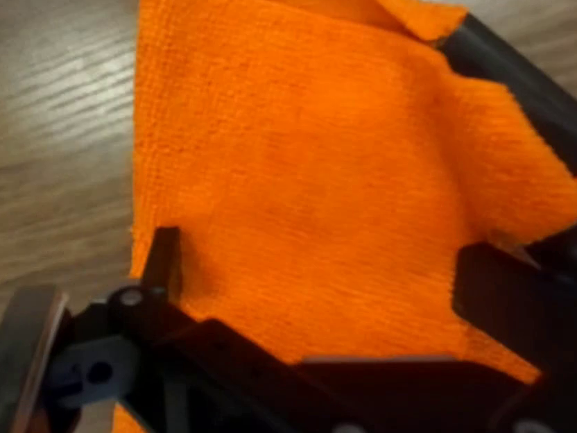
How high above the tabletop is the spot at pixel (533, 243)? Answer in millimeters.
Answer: 28 mm.
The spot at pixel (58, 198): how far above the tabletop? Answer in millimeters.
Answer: 0 mm.
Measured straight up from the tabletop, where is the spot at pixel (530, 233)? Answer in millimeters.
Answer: 28 mm.
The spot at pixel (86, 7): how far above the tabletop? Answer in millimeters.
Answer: 0 mm.
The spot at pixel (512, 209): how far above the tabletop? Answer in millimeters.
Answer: 28 mm.
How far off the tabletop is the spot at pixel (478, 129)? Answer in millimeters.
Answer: 29 mm.
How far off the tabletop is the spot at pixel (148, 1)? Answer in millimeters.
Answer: 16 mm.
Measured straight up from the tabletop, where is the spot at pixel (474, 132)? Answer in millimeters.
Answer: 28 mm.
